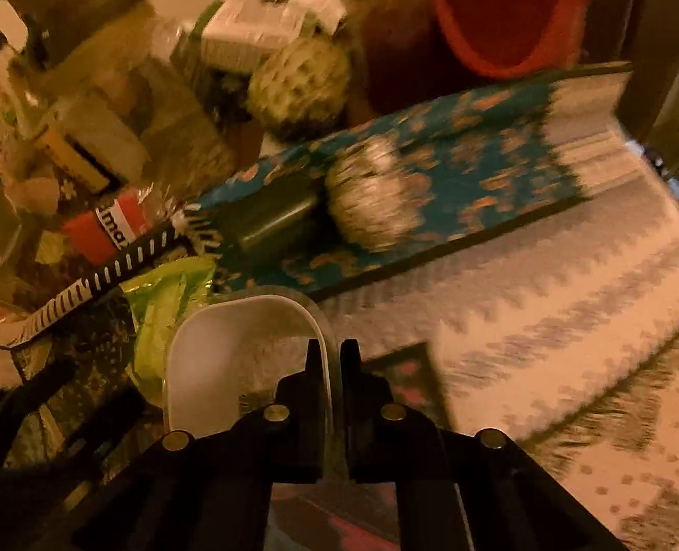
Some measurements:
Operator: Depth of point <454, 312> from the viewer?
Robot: Roughly 14.9 cm
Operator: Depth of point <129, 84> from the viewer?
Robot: Roughly 15.4 cm
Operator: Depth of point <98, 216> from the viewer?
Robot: Roughly 16.2 cm
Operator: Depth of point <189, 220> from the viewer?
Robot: Roughly 16.6 cm
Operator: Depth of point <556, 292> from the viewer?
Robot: Roughly 13.8 cm
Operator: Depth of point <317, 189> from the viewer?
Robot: Roughly 15.5 cm
